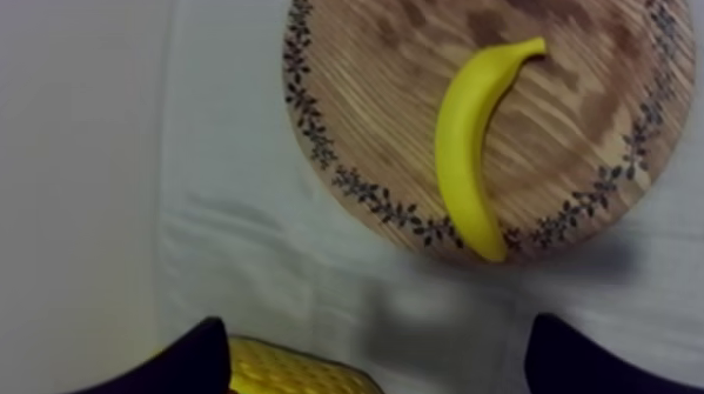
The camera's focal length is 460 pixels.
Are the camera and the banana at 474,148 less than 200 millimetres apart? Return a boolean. False
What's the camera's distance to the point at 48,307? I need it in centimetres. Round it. Approximately 36 centimetres.
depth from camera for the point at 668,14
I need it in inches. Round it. Approximately 10 inches.
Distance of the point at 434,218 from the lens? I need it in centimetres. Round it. Approximately 36 centimetres.
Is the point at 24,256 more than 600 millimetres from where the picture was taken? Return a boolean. False
